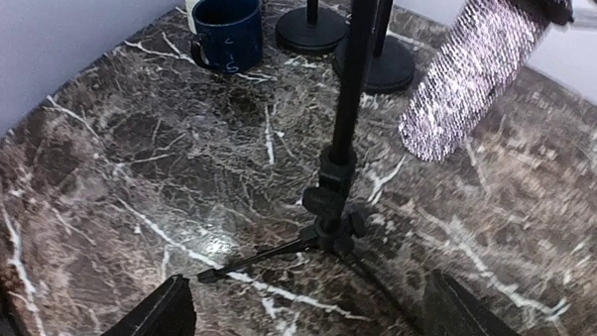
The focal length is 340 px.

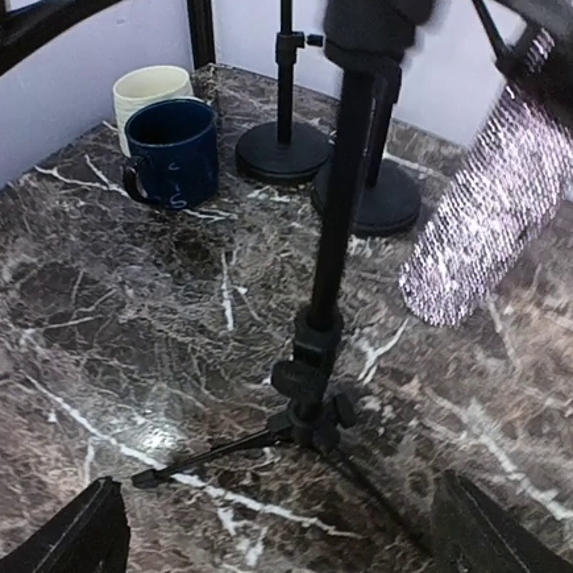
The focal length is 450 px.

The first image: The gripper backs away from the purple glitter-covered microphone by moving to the left.
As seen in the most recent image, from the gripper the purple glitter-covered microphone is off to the right.
